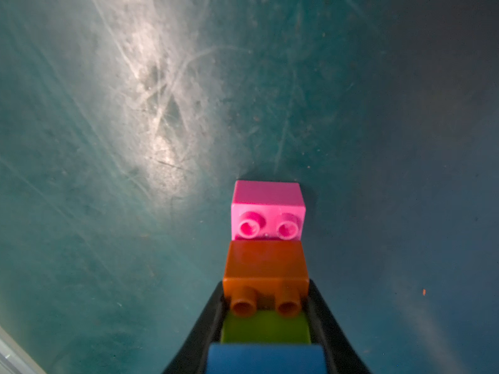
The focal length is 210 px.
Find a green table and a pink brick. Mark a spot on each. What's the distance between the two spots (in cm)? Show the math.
Green table: at (91, 162), depth ≈ 10.0 cm
Pink brick: at (268, 208), depth ≈ 8.8 cm
Difference across the image ≈ 8.6 cm
Depth difference = 10.0 - 8.8 = 1.2 cm
Total distance = √(difference across the image² + depth difference²) = √(8.6² + 1.2²) = 8.7 cm
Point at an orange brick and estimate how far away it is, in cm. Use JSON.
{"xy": [265, 266], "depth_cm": 8.1}
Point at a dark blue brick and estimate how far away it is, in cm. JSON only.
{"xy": [265, 359], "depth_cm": 5.7}
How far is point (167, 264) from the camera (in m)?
0.13
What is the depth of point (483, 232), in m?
0.12
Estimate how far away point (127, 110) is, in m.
0.09
